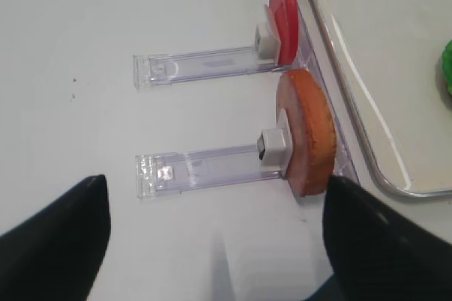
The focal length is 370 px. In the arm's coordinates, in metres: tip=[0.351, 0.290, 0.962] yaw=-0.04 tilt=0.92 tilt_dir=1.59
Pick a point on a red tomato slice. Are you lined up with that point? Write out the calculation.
Red tomato slice: pixel (285, 20)
Spot straight below the gripper: (231, 269)
Offset right in the image ~ 0.055 m
Offset up in the image ~ 0.193 m
Image right, in the arm's axes = (cos(yaw), sin(yaw)) = (cos(-0.04), sin(-0.04)) = (0.999, -0.040)
Image up, in the arm's axes = (-sin(yaw), cos(yaw)) = (0.040, 0.999)
Move = offset right * image right + offset up * image up = 0.055 * (0.999, -0.040) + 0.193 * (0.040, 0.999) = (0.063, 0.191) m
Goal = tip + move = (0.351, 0.290) + (0.063, 0.191) = (0.414, 0.481) m
Length of the move = sqrt(0.063**2 + 0.191**2) = 0.201 m
Lined up (within 0.02 m)? 0.201 >= 0.02, so no
